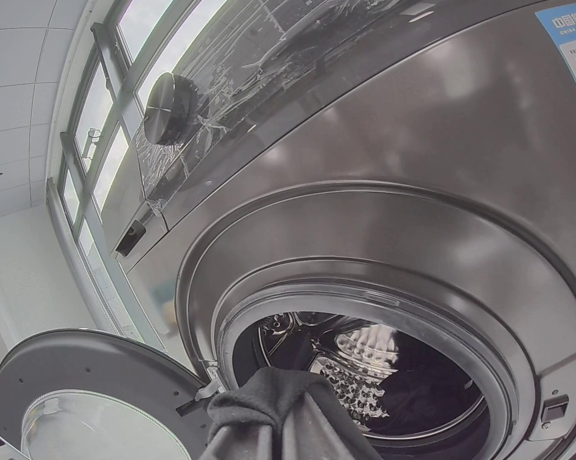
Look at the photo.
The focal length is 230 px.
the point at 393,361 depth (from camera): 0.5 m
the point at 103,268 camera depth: 2.4 m
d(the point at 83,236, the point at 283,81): 3.8 m
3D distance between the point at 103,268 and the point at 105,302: 0.8 m
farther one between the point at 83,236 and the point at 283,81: the point at 83,236
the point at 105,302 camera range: 2.8 m
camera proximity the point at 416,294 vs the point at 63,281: the point at 416,294
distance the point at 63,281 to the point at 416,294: 4.2 m
